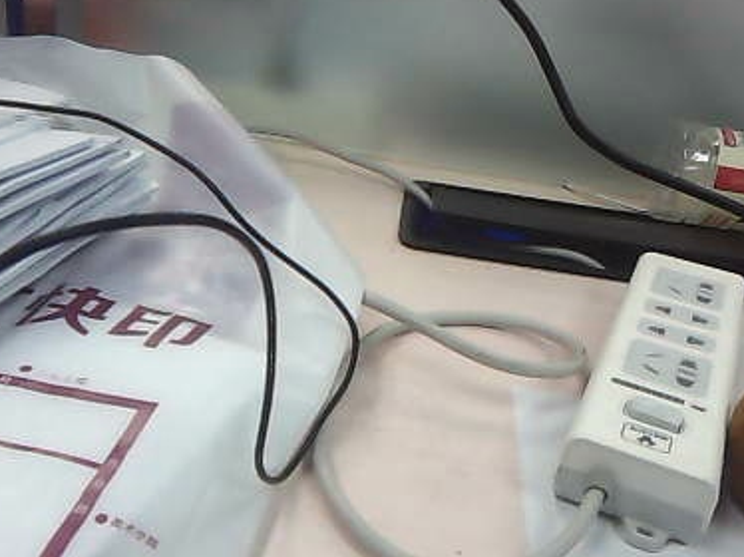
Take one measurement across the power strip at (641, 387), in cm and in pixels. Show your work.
Physical span ≈ 5.4 cm
Endpoints: (594, 373), (728, 415)
Apparent span = √((728 − 594)² + (415 − 373)²) = 140 px
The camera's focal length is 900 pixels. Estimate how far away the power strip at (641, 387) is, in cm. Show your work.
Depth = focal length × physical span / apparent span = 900 × 5.4 / 140 = 34.7 cm
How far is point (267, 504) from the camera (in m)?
0.327
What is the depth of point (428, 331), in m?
0.424
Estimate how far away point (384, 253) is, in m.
0.528
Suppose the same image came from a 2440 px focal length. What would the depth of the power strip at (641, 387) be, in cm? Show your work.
Depth = focal length × physical span / apparent span = 2440 × 5.4 / 140 = 94.1 cm
